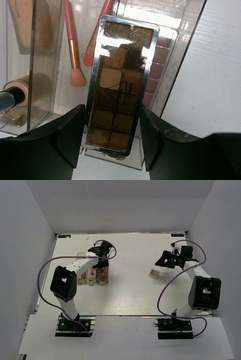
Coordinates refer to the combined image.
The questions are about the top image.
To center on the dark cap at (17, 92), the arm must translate left.
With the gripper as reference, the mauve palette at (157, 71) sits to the right.
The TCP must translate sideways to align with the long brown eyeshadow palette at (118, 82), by 0.006 meters to the right.
